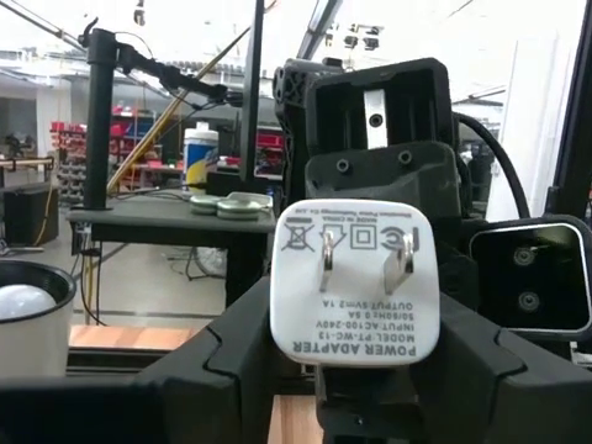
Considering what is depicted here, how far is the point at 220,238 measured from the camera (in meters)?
0.888

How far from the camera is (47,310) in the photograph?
29.1 cm

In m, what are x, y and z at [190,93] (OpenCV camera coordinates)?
(-0.258, -0.315, 0.984)

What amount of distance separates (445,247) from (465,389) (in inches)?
3.90

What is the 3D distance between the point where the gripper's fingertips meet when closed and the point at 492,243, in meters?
0.097

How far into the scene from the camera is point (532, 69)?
3156 millimetres

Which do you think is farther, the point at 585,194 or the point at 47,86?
the point at 47,86

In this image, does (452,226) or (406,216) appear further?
(452,226)

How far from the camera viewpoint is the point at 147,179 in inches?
138.30

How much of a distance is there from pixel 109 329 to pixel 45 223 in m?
3.540

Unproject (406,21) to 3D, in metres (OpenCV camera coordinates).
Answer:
(1.019, -1.848, 3.657)

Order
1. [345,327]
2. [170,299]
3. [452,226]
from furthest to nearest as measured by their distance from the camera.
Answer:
[170,299] → [452,226] → [345,327]

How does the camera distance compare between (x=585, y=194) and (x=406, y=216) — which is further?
(x=585, y=194)

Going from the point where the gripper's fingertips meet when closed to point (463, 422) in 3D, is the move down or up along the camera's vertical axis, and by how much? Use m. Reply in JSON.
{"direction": "down", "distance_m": 0.019}

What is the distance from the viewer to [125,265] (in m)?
3.298

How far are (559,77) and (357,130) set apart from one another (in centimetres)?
343.7

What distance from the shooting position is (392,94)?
174 mm

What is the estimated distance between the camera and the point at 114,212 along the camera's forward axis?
87.5 centimetres

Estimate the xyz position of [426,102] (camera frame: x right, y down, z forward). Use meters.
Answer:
(0.056, -0.051, 0.170)

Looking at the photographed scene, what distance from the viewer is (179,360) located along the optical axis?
0.207ft

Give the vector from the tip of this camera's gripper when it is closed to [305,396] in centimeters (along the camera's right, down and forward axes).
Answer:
(0.0, 20.8, 41.0)

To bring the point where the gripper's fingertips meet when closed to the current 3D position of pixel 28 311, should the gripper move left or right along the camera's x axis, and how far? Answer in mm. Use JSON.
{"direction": "left", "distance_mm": 211}

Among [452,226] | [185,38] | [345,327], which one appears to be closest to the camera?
[345,327]

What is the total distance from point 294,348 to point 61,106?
4.667 metres

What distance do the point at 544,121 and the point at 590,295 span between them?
3.427m

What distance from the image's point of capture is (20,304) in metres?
0.300
